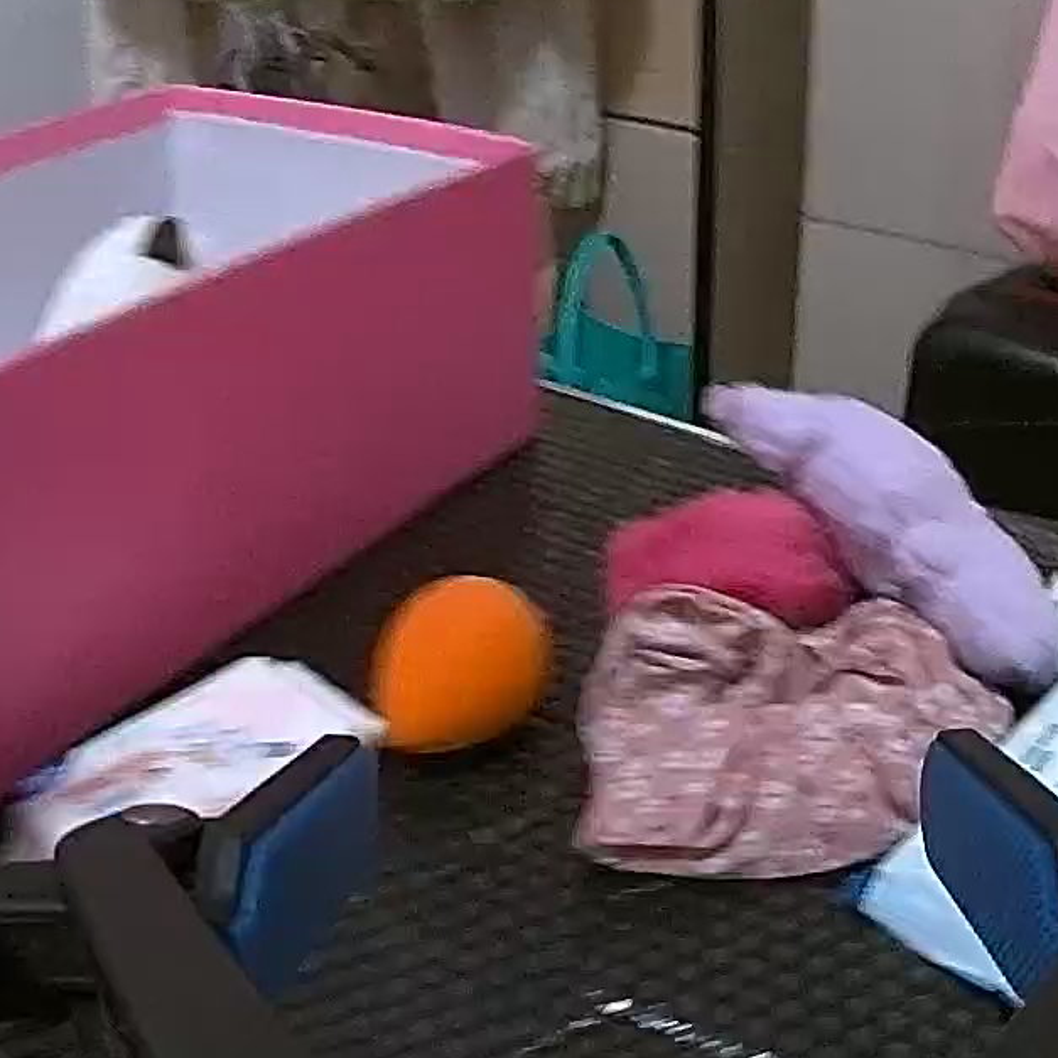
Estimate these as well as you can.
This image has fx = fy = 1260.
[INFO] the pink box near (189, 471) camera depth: 31.9 cm
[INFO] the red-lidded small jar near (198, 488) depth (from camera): not in frame
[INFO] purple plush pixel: (896, 530)
